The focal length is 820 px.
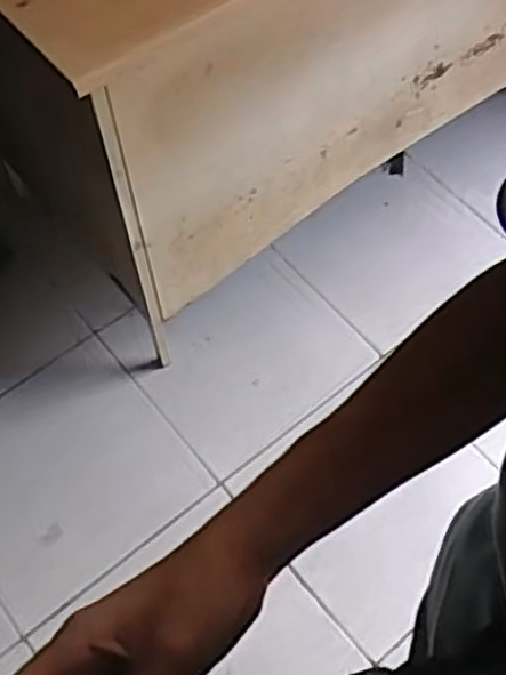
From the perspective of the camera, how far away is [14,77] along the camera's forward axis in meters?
1.47

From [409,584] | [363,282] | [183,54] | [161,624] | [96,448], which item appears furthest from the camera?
[363,282]

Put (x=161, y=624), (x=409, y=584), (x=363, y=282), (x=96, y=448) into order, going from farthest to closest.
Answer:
1. (x=363, y=282)
2. (x=96, y=448)
3. (x=409, y=584)
4. (x=161, y=624)

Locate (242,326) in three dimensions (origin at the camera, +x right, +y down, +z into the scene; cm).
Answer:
(-1.8, -2.3, 161.2)

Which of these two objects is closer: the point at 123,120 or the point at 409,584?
the point at 123,120

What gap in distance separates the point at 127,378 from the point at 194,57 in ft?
2.27

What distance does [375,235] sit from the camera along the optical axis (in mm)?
1731

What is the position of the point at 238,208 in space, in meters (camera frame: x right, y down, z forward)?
(-0.023, -0.215, 1.368)

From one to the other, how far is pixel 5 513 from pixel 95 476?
6.10 inches

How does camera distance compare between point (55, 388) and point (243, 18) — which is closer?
point (243, 18)

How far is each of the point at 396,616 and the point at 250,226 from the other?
2.268 feet

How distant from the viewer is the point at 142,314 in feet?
5.07

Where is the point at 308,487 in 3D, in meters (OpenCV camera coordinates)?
(0.029, 0.076, 0.419)

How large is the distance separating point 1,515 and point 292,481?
3.617 ft

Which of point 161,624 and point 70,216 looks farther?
point 70,216

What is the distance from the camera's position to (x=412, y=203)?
5.719ft

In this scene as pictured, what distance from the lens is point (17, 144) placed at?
1493 mm

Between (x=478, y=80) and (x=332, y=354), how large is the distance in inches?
24.38

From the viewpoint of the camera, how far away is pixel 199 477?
4.761 feet

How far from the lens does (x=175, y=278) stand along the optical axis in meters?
1.39

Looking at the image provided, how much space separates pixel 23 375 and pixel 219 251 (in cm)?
45.1

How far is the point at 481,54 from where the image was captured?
5.084 feet

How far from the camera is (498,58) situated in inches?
62.59
